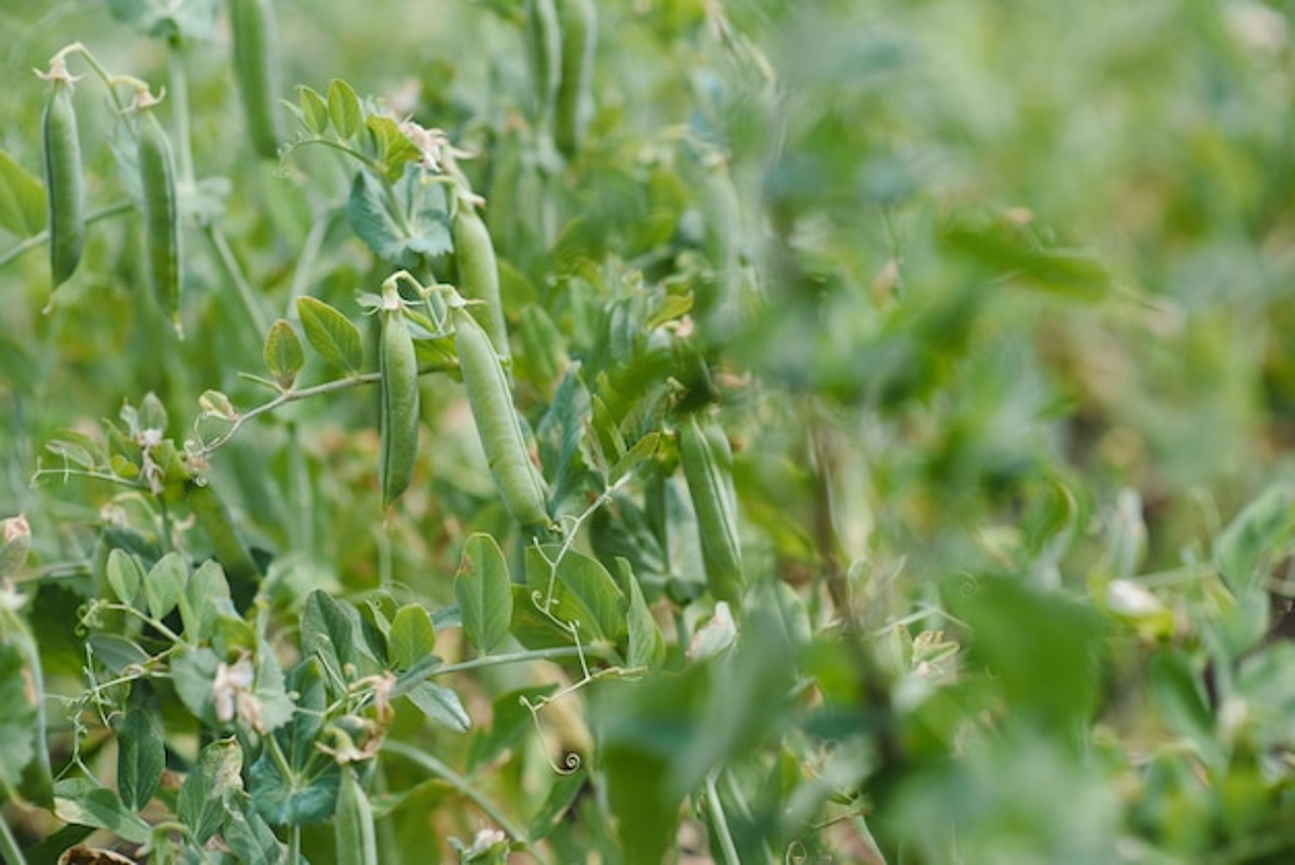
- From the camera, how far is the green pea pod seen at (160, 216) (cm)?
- 73.5 centimetres
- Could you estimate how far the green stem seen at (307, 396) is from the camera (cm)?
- 67.3 centimetres
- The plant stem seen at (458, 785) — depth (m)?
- 0.707 metres
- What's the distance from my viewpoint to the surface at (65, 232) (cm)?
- 73.0 centimetres
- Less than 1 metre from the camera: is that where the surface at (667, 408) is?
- yes
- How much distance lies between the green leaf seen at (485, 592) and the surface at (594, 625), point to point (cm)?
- 3.5 centimetres
